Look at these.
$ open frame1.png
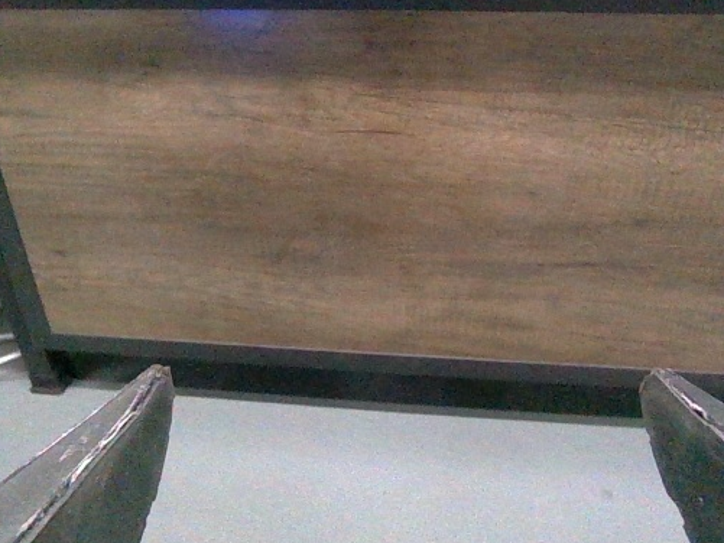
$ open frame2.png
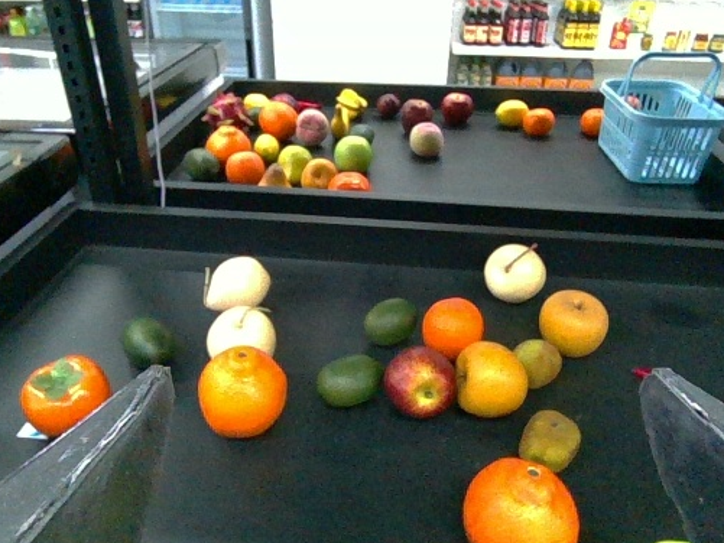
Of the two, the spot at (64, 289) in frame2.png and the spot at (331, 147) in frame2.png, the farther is the spot at (331, 147) in frame2.png.
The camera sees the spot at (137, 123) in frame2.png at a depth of 965 mm.
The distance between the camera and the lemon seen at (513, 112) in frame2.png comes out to 1519 mm.
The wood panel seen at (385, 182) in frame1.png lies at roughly 556 mm from the camera.
